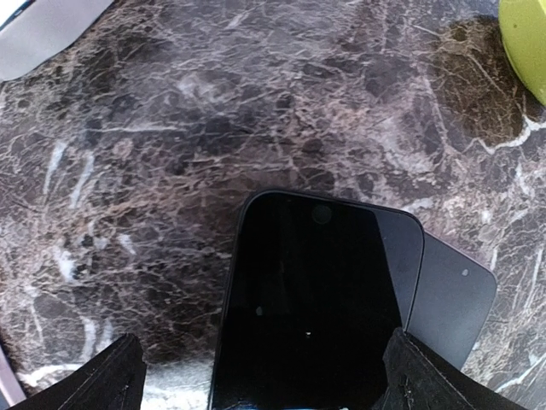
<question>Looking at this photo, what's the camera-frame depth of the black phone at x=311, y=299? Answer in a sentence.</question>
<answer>The distance from the camera to the black phone at x=311, y=299 is 10.5 cm.</answer>
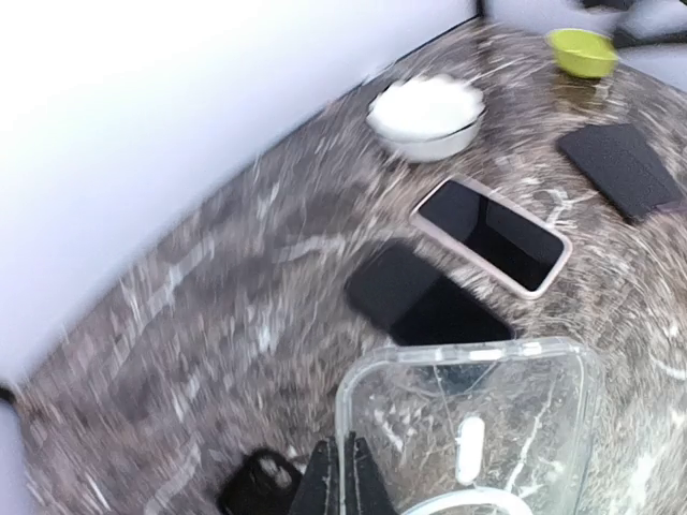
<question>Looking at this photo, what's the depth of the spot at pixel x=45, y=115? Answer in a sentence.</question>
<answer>The distance from the camera to the spot at pixel x=45, y=115 is 31.4 cm.</answer>
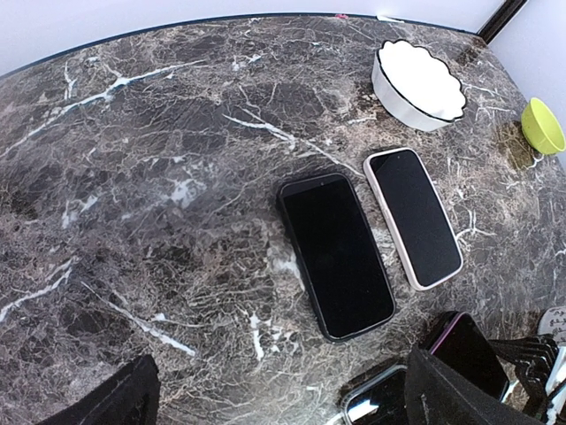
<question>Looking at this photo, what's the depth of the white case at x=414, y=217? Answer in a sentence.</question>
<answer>The distance from the camera to the white case at x=414, y=217 is 29.2 cm.</answer>
